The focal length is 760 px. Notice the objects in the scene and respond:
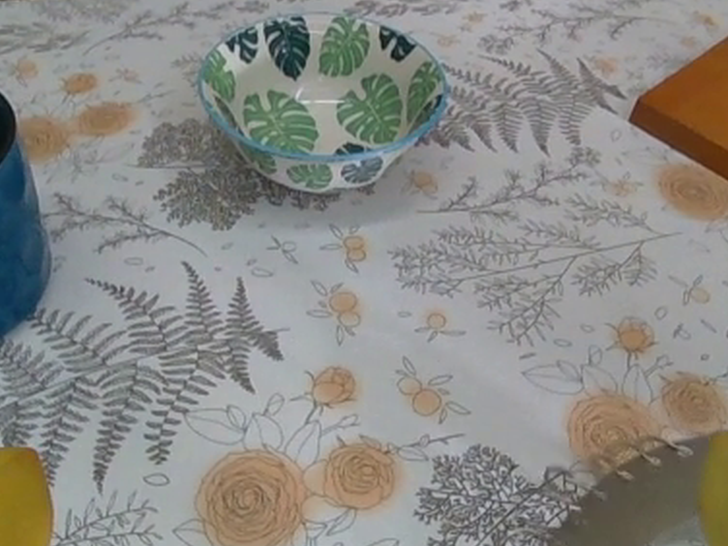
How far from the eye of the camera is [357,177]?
357 mm

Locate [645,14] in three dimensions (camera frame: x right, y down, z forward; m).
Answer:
(0.209, -0.192, 0.544)

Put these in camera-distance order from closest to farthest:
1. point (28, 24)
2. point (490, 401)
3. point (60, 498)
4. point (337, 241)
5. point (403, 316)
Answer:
point (60, 498)
point (490, 401)
point (403, 316)
point (337, 241)
point (28, 24)

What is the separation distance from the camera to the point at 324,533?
0.920ft

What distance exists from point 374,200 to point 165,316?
0.12m

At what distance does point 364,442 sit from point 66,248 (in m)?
0.17

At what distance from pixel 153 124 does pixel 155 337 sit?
14.7 cm

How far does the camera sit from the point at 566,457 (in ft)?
1.01

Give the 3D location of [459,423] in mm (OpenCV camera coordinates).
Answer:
(39, 60, 313)

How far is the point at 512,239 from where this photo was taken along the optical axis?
38.3 centimetres

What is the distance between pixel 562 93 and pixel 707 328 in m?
0.18

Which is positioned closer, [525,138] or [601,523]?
[601,523]

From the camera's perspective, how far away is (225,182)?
0.39 m

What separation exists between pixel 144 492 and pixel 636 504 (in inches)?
7.26

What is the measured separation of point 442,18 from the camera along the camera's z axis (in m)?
0.52

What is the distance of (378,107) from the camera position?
41.4 centimetres

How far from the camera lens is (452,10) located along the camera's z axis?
1.730 feet

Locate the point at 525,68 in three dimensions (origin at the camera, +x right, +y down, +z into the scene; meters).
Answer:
(0.106, -0.134, 0.485)

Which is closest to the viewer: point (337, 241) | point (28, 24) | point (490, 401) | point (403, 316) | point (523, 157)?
point (490, 401)

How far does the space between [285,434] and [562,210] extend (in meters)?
0.19

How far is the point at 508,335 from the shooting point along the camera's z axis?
344 mm

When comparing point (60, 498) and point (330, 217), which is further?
point (330, 217)

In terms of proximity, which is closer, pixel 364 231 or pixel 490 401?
pixel 490 401
